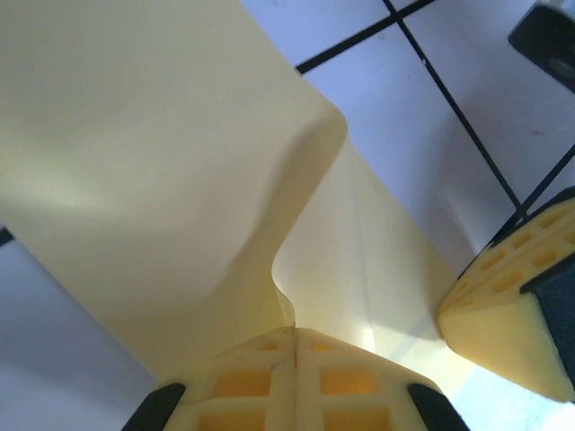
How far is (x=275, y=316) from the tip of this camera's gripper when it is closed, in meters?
0.016

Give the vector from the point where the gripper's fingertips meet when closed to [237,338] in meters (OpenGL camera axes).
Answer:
(-0.016, -0.001, -0.010)

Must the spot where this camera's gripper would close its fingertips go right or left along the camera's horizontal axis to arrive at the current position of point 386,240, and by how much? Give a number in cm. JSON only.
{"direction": "right", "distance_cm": 3.5}

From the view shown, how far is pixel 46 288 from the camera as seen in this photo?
89 mm

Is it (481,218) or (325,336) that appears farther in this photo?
(481,218)

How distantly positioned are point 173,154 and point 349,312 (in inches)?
2.72

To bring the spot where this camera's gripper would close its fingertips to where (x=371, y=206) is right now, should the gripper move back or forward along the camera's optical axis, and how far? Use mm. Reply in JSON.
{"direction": "forward", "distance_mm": 34}

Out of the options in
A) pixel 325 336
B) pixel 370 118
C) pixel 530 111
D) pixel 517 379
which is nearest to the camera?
pixel 325 336

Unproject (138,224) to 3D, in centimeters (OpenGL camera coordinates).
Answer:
(-4.1, -0.2, -9.9)

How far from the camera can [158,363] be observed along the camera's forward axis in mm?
95

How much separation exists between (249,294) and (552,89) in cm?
18.6

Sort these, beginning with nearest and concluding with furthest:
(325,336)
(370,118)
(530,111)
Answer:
(325,336), (370,118), (530,111)

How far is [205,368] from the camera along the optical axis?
2.78 inches

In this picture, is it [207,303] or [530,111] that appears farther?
[530,111]

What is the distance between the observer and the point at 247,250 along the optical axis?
0.109 meters

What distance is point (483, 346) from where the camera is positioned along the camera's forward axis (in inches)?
4.48

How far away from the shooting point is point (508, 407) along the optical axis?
5.36 inches

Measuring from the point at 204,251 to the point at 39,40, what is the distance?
7.4 centimetres

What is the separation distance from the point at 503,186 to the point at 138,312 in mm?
153

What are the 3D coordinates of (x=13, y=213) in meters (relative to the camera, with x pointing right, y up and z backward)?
(-0.069, 0.001, -0.089)

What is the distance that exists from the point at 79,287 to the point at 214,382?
0.048 metres

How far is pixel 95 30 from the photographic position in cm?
10.3

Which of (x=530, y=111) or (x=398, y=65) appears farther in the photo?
(x=530, y=111)

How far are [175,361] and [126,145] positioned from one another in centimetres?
6.2

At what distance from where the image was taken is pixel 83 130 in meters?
0.098

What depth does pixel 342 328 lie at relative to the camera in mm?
101

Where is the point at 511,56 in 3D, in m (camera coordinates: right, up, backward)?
(0.110, 0.079, -0.172)
